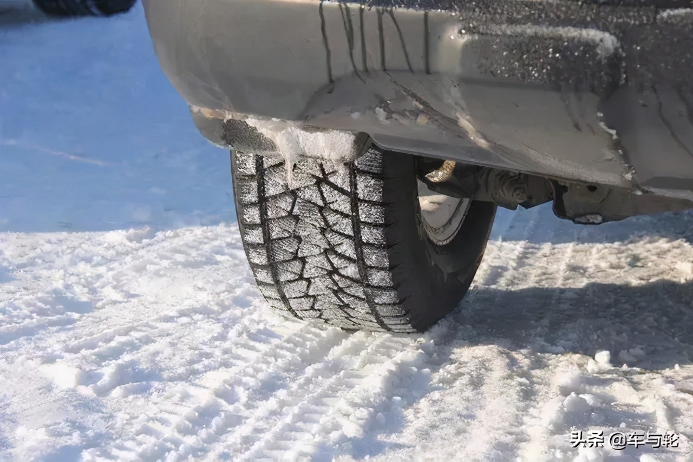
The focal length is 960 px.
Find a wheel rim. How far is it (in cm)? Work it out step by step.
Location: (442, 214)
Edges: (420, 180), (454, 238)
Span in pixels = √((454 − 420)² + (238 − 180)²) = 67 px
Real span ≈ 10.5 cm
Distance = focal length × real span / span in pixels = 960 × 10.5 / 67 = 150.4 cm
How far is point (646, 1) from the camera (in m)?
0.877
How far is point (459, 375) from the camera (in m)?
1.342
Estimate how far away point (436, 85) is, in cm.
96.1
